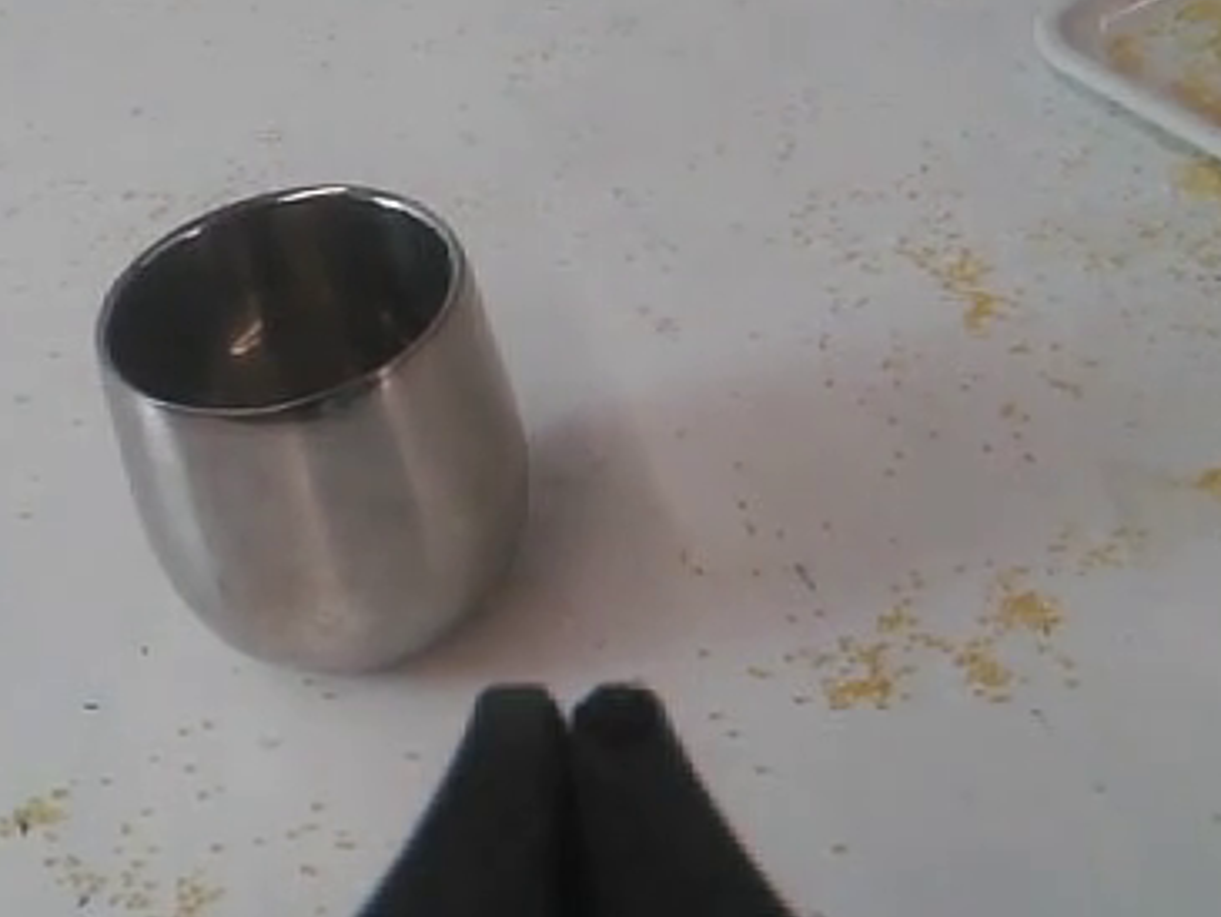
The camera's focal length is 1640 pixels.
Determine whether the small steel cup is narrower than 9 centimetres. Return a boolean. true
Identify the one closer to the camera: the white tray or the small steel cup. small steel cup
